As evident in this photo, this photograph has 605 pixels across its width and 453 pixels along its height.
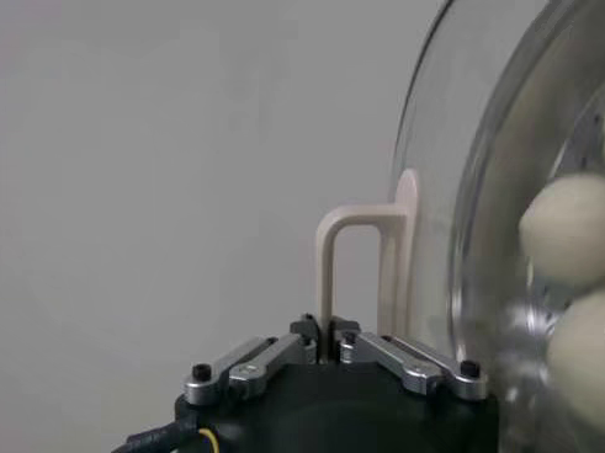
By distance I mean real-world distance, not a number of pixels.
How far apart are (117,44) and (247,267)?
1.006 feet

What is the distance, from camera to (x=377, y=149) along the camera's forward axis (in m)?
0.494

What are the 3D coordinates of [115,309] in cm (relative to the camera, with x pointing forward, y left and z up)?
(50.6, 23.6, -10.4)

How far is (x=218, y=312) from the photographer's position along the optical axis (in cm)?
51.0

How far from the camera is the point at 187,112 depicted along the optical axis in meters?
0.487

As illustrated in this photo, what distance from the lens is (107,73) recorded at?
480 millimetres

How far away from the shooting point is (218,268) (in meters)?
0.505

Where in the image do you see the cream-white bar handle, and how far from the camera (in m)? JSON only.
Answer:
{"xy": [349, 254], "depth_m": 0.505}

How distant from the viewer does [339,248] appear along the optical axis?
1.660ft

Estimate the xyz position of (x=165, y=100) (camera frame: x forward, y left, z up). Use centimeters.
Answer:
(48.5, 16.4, 15.1)

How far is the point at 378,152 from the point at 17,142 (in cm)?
43.6

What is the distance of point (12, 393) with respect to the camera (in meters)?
0.511

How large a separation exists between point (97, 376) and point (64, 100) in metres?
0.344

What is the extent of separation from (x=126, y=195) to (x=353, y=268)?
0.293 meters

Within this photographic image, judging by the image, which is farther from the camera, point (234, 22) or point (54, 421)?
point (54, 421)

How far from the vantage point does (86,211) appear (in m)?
0.494
